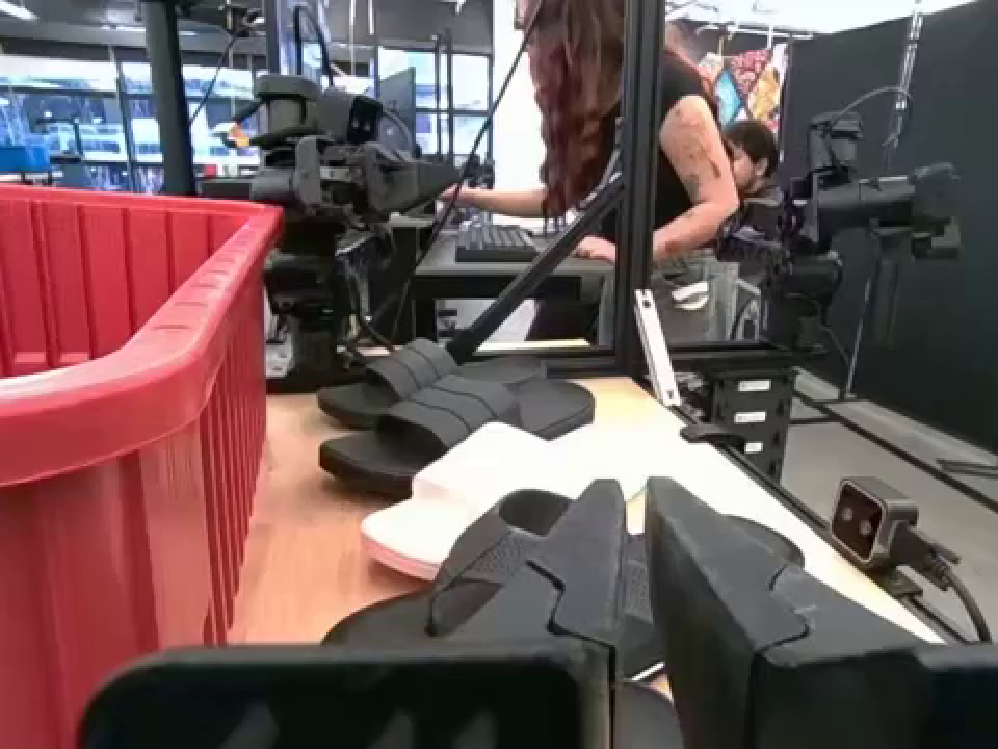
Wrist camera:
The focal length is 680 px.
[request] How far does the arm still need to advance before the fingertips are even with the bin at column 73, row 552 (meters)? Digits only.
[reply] 0.030
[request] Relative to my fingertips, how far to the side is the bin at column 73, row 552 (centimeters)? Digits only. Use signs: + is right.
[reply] -12.1
